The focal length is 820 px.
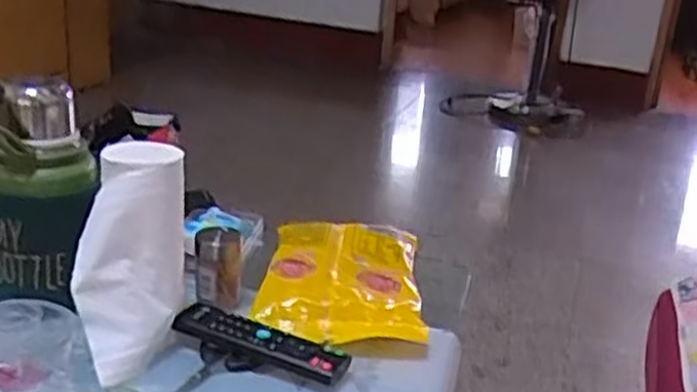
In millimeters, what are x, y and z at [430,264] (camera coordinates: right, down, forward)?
(204, 170, 2030)

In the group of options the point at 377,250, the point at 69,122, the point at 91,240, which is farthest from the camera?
the point at 377,250

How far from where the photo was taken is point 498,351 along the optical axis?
5.290 feet

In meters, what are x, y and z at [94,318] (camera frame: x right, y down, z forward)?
(-0.210, 0.102, 0.693)

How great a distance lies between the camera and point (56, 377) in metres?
0.694

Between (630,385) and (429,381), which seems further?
(630,385)

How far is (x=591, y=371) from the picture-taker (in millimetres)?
1742

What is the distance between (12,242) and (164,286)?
0.491 feet

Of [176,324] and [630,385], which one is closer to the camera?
[176,324]

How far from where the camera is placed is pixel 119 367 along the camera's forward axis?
0.691 meters

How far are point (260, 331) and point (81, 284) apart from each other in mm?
156

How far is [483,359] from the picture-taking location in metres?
1.570

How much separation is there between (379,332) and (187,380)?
175 mm

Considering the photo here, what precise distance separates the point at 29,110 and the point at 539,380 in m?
1.193

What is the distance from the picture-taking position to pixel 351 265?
83.9 cm

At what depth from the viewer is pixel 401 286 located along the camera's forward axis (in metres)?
0.842

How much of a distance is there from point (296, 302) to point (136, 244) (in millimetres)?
166

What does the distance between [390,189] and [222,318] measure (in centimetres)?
195.9

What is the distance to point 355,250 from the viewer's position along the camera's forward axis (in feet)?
2.820

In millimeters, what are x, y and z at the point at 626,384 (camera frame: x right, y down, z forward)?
(553, 375, 1595)

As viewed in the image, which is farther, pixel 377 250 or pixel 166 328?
pixel 377 250

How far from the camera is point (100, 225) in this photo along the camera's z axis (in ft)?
2.249

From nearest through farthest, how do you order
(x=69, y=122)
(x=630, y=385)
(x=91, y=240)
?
(x=91, y=240) < (x=69, y=122) < (x=630, y=385)
